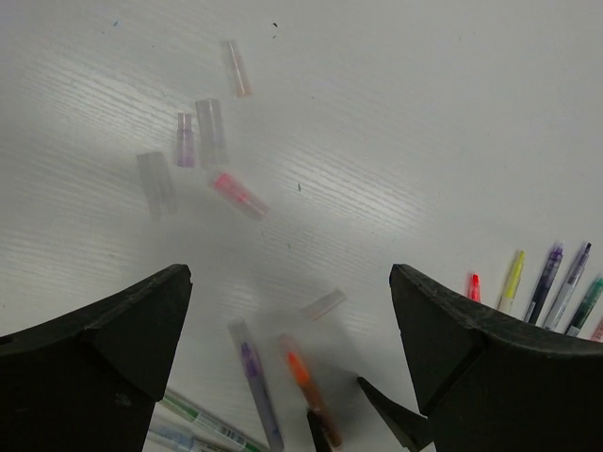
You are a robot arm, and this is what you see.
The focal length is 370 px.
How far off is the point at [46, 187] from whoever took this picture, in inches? 8.5 inches
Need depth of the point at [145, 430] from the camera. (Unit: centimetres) 10.9 centimetres
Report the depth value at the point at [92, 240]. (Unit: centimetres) 22.9 centimetres
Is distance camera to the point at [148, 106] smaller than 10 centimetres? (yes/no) no
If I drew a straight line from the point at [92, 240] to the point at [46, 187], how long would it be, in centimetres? 4.0 centimetres
